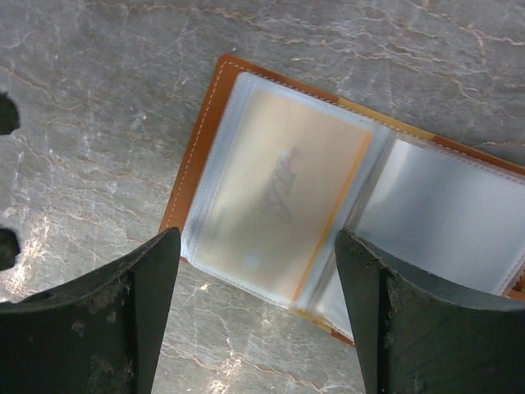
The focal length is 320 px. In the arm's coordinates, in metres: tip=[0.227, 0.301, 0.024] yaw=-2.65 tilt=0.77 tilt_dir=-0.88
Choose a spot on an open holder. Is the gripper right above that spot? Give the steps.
Open holder: pixel (328, 198)
Going straight down, the gripper lands at: (256, 236)
Error right in the picture ≈ 0.033 m
Error up in the picture ≈ 0.019 m
Picture right, in the arm's axes = (cos(yaw), sin(yaw)) = (cos(-2.65), sin(-2.65)) = (-0.882, -0.472)
Picture up, in the arm's axes = (-sin(yaw), cos(yaw)) = (0.472, -0.882)
Move = error right · picture right + error up · picture up = 0.033 · (-0.882, -0.472) + 0.019 · (0.472, -0.882) = (-0.020, -0.032) m
Target = tip + move = (0.227, 0.301) + (-0.020, -0.032) = (0.207, 0.269) m
Distance to move = √((-0.020)² + (-0.032)²) = 0.038 m
Lined up (within 0.02 m)? 0.038 ≥ 0.02, so no
